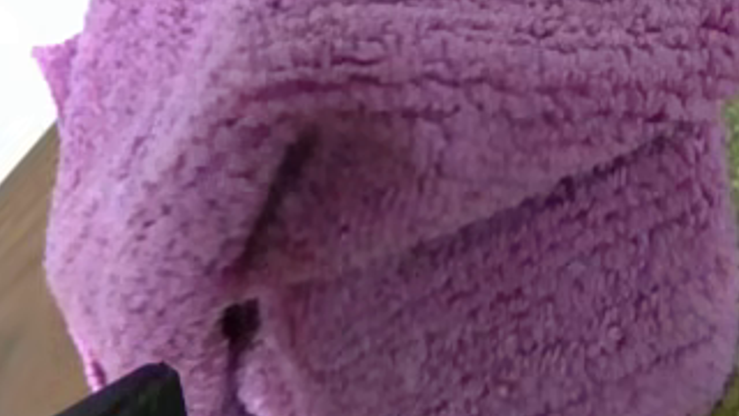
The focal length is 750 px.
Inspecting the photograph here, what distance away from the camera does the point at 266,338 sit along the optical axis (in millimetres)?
114

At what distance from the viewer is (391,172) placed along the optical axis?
0.098m

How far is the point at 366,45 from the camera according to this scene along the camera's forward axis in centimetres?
9.5

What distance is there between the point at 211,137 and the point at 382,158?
0.073ft

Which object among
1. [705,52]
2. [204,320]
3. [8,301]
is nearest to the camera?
[705,52]

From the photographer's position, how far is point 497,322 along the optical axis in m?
0.102

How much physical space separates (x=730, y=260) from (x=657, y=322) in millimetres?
13

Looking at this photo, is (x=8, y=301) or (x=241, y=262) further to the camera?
(x=8, y=301)

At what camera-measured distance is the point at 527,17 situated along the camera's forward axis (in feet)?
0.305

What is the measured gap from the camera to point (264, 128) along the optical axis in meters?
0.099

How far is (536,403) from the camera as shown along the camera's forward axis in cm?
10.1

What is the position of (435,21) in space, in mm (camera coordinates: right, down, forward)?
(9, -24, 94)

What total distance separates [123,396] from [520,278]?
0.162ft

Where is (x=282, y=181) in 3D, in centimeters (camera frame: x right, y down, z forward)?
(-1.1, -0.4, 10.5)

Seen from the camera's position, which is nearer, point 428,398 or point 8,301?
point 428,398

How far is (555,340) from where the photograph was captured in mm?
99

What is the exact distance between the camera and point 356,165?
3.93 inches

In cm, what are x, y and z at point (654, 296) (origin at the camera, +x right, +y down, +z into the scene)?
(3.7, 1.2, 9.4)

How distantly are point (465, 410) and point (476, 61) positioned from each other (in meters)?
0.048

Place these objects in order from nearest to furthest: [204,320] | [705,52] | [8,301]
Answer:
[705,52] → [204,320] → [8,301]
